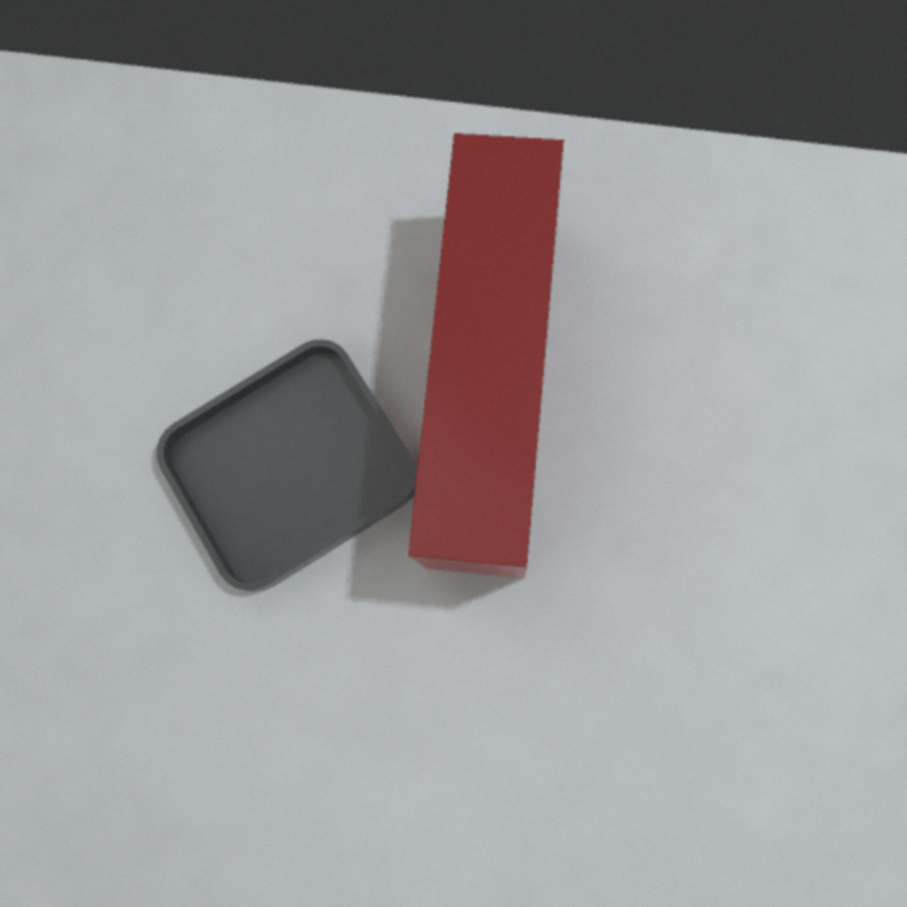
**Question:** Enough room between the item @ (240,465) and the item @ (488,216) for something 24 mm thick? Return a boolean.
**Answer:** False

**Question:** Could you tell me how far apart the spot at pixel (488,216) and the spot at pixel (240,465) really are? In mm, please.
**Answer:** 238 mm.

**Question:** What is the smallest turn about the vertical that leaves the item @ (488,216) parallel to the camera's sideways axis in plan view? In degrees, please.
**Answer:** 84°.

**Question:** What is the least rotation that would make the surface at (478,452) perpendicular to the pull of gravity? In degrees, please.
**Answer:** 0°.

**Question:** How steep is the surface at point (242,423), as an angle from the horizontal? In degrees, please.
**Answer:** 0°.

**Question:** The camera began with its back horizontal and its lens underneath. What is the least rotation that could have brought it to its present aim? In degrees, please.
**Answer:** 11°.

